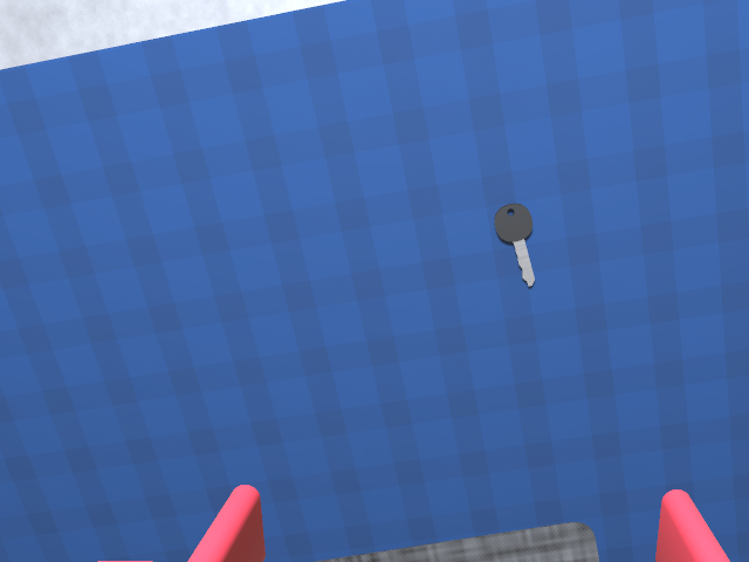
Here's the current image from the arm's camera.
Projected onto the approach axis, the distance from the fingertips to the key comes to 0.189m.
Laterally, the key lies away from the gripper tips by 0.029m right.
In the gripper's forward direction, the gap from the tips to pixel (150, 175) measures 0.197m.
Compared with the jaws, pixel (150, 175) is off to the left.
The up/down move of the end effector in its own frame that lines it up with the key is 0.036m up.
